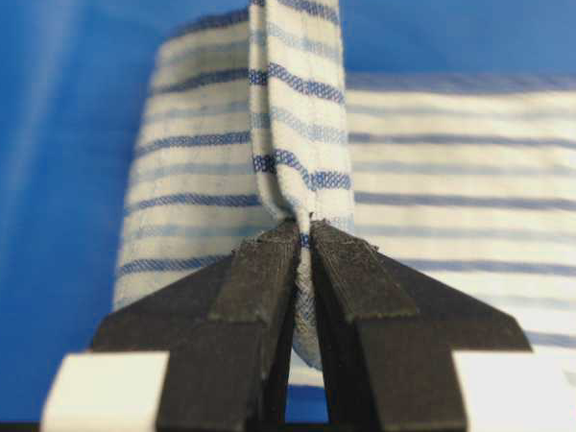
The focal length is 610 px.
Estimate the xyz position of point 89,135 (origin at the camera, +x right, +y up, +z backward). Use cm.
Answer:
(-8.5, 3.5, -26.2)

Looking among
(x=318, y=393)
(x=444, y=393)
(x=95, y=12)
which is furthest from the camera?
(x=95, y=12)

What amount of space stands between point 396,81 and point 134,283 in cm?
13.3

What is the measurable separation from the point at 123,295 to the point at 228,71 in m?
0.09

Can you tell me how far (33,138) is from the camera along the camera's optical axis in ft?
0.86

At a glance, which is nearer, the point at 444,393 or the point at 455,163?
the point at 444,393

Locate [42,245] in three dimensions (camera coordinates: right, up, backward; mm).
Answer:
(-99, -12, -246)

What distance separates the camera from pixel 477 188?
0.24m

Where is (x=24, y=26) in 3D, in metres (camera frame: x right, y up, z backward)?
(-0.124, 0.089, -0.285)

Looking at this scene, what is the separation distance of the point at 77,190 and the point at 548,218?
18.8cm

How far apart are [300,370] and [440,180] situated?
3.59 inches

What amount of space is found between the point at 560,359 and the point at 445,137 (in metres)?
0.09

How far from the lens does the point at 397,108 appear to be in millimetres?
250

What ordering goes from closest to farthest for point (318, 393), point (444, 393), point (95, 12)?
point (444, 393) < point (318, 393) < point (95, 12)

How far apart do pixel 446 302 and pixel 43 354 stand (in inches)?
7.45

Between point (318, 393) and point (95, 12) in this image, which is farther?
point (95, 12)

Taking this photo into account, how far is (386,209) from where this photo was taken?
0.775 feet

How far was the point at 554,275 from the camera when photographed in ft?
0.73

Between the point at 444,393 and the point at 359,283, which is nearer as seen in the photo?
the point at 444,393

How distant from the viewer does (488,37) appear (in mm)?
266

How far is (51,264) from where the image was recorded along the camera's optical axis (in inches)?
9.57

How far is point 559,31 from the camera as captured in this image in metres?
0.26

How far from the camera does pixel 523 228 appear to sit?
23.0 centimetres
